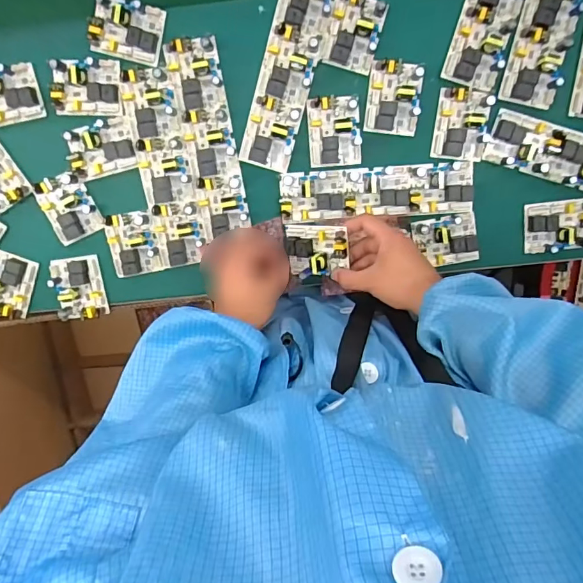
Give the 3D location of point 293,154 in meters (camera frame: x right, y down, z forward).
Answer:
(0.003, -0.172, 0.575)

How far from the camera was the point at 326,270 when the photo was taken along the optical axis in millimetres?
559

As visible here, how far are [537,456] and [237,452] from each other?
188 millimetres

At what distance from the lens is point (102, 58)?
0.55 m

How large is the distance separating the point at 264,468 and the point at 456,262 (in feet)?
1.32

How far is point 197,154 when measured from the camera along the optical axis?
0.57 metres

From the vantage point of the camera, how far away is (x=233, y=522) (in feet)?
0.92

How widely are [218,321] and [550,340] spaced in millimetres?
304

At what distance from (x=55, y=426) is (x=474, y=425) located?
78.9 centimetres

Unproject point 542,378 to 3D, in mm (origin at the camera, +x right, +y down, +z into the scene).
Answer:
(207, 72, 382)

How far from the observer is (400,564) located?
0.19 meters

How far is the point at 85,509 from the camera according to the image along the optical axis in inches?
13.44

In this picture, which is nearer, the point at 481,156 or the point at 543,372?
the point at 543,372

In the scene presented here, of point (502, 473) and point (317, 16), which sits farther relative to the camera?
point (317, 16)

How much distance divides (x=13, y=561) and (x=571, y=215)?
2.164 feet

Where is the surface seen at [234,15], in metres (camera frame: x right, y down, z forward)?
(-0.067, -0.330, 0.547)

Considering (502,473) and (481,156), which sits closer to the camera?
(502,473)

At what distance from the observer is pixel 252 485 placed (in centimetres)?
29.4

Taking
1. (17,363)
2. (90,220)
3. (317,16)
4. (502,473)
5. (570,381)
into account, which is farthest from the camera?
(17,363)

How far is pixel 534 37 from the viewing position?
529mm

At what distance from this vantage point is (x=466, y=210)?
0.58 meters

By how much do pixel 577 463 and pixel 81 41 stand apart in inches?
25.36

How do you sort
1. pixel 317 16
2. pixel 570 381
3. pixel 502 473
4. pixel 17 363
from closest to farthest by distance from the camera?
pixel 502 473 < pixel 570 381 < pixel 317 16 < pixel 17 363
